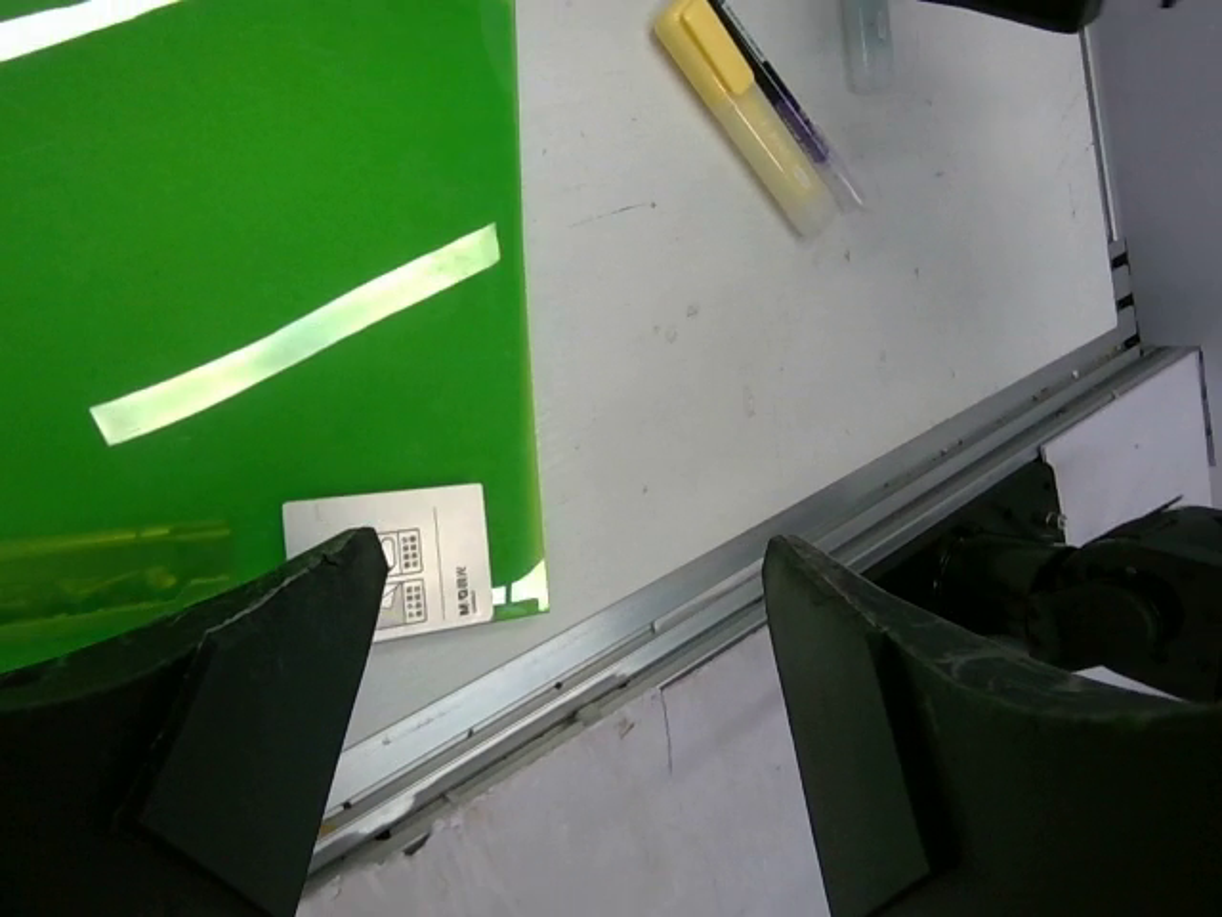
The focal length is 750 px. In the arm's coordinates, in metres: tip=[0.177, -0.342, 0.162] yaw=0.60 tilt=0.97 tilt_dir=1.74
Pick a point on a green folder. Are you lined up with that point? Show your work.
Green folder: at (218, 163)
Where the gripper would land if it went straight down: (387, 500)
Offset right in the image ≈ -0.053 m
Offset up in the image ≈ 0.110 m
Image right, in the arm's axes = (cos(yaw), sin(yaw)) = (cos(0.60), sin(0.60)) = (0.825, 0.565)
Image up, in the arm's axes = (-sin(yaw), cos(yaw)) = (-0.565, 0.825)
Move = offset right × image right + offset up × image up = -0.053 × (0.825, 0.565) + 0.110 × (-0.565, 0.825) = (-0.106, 0.061) m
New position = tip + move = (0.177, -0.342) + (-0.106, 0.061) = (0.071, -0.281) m
Length of the move = √((-0.106)² + 0.061²) = 0.122 m
Lined up (within 0.02 m)? 0.122 ≥ 0.02, so no
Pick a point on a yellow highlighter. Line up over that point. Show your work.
Yellow highlighter: at (690, 29)
Where the gripper would land if it went straight down: (387, 500)
Offset right in the image ≈ 0.118 m
Offset up in the image ≈ 0.188 m
Image right, in the arm's axes = (cos(yaw), sin(yaw)) = (cos(0.60), sin(0.60)) = (0.825, 0.565)
Image up, in the arm's axes = (-sin(yaw), cos(yaw)) = (-0.565, 0.825)
Move = offset right × image right + offset up × image up = 0.118 × (0.825, 0.565) + 0.188 × (-0.565, 0.825) = (-0.009, 0.222) m
New position = tip + move = (0.177, -0.342) + (-0.009, 0.222) = (0.168, -0.120) m
Length of the move = √((-0.009)² + 0.222²) = 0.222 m
Lined up before the move (within 0.02 m)? 0.222 ≥ 0.02, so no
